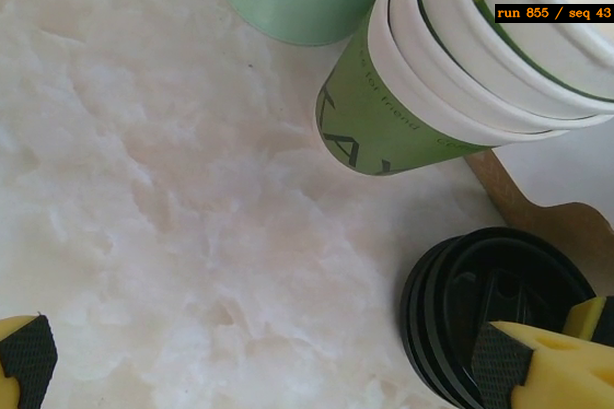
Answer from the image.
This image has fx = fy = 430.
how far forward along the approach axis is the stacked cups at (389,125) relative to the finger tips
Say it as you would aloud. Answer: Nine centimetres.
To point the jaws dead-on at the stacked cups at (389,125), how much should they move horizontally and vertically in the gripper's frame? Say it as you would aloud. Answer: Five centimetres to the right, then two centimetres up.
